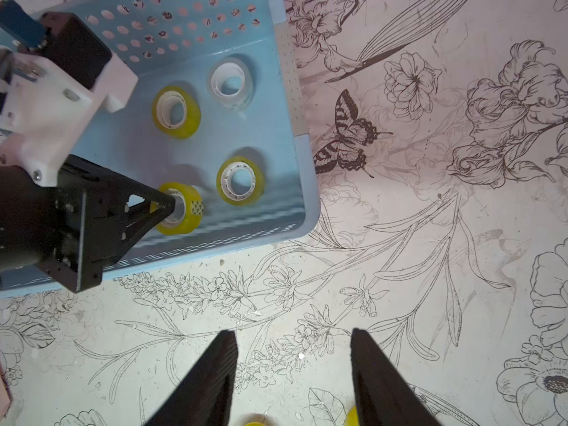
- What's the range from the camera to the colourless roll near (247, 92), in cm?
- 24.8 cm
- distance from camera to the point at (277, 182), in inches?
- 9.9 in
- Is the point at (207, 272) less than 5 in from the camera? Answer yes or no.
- no
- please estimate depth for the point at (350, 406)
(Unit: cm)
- 23.5 cm
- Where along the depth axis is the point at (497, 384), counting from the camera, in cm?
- 21.5 cm
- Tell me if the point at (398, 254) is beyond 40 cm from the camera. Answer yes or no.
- no
